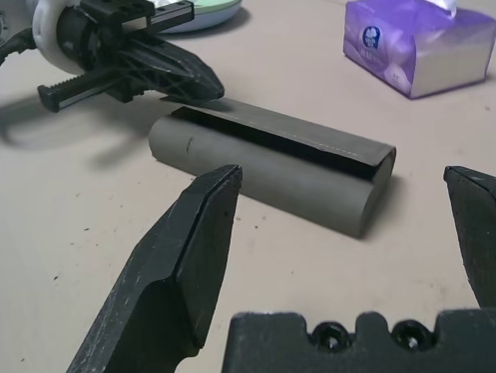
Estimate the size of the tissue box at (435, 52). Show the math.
Physical span ≈ 14.3 cm
Endpoints: (345, 28), (487, 66)
Span in the image = √((487 - 345)² + (66 - 28)²) = 147 px
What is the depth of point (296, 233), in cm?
21.6
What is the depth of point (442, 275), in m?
0.20
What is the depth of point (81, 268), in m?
0.19
